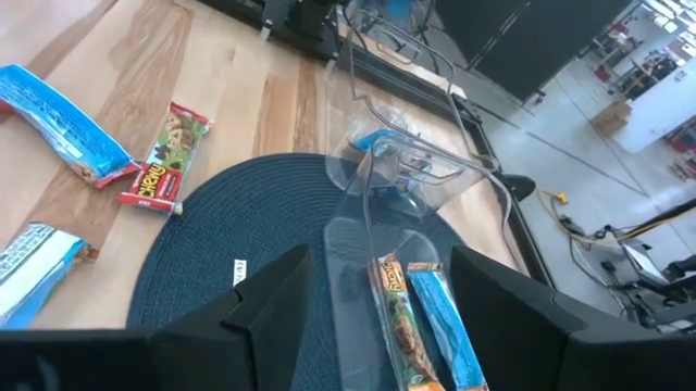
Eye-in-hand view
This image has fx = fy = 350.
Question: Is point 535,205 farther from the camera than point 147,273, or is it the other way around?
Answer: point 535,205

Question: What is the depth value of point 534,347 in centimetres? Just the number.
Answer: 6.7

Question: How far does the camera sit from point 258,196 in centimetres? Just the number.
Answer: 32.7

